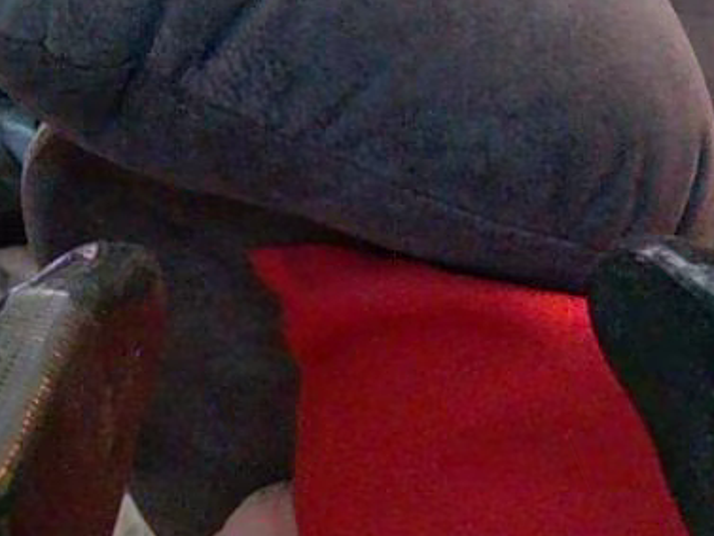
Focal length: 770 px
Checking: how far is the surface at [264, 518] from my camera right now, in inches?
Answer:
approx. 14.0 in
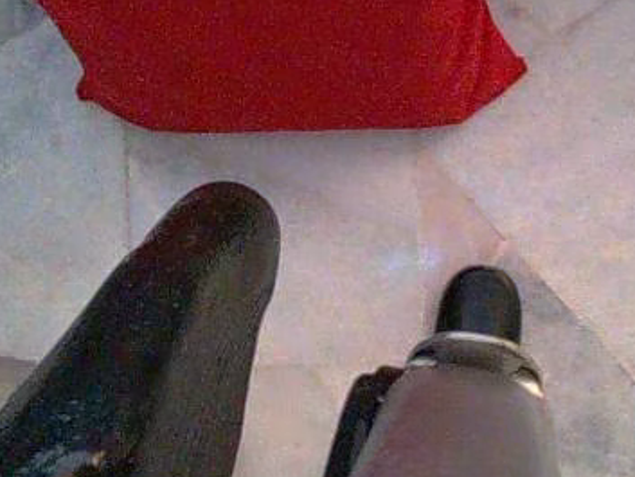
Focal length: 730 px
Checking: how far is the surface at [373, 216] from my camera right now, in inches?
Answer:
approx. 24.4 in
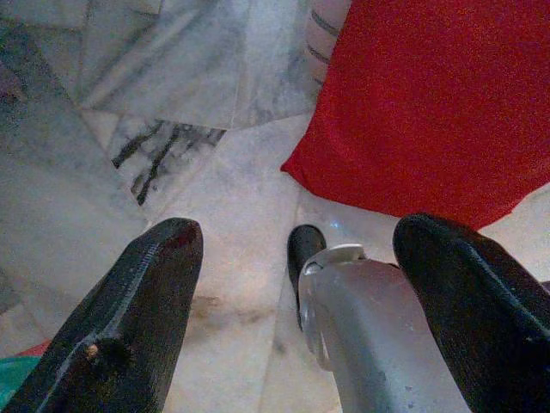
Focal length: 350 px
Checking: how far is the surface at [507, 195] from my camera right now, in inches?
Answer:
approx. 17.7 in
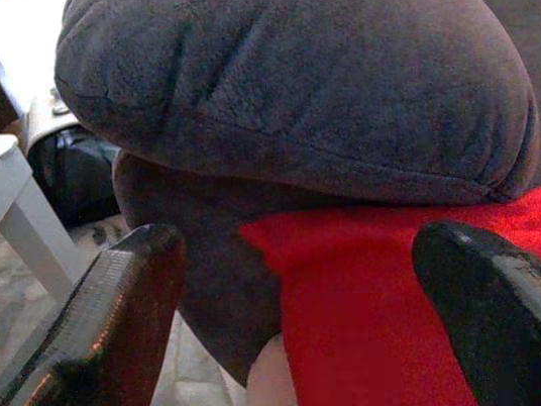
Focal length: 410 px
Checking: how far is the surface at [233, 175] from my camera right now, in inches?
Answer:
approx. 7.7 in
